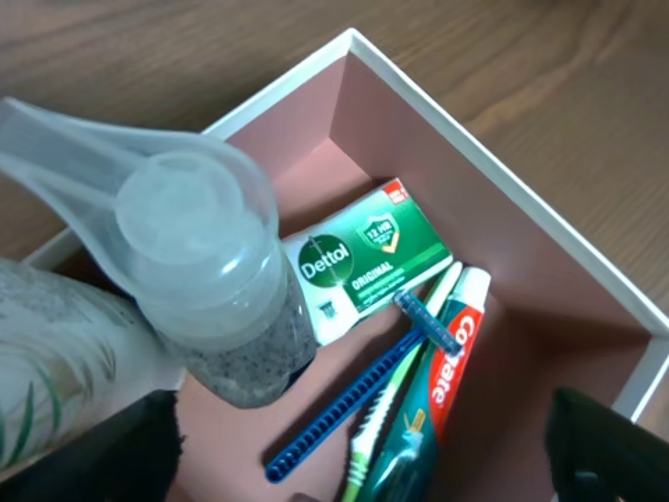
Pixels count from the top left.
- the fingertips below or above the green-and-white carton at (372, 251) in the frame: below
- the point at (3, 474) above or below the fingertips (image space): below
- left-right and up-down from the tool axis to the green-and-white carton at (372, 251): right by 1.0 cm, then down by 3.0 cm
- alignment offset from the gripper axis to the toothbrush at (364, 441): right by 0.6 cm, then down by 10.7 cm
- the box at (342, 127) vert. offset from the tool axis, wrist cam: up by 2.2 cm
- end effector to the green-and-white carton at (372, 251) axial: 13.9 cm
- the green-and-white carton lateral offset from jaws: right by 1.0 cm
